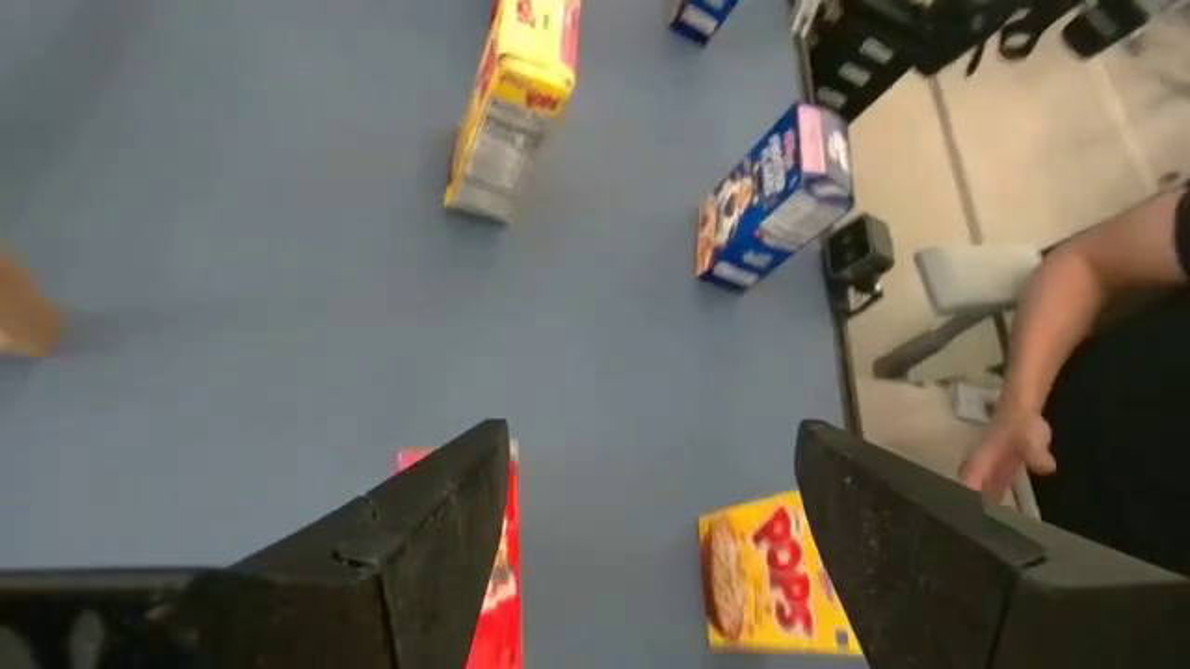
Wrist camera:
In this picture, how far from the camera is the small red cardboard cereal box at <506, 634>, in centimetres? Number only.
20

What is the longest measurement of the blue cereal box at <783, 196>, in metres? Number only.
0.13

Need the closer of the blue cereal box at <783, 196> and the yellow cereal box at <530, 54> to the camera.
yellow cereal box

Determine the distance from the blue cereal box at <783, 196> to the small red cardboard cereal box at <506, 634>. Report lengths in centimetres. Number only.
29

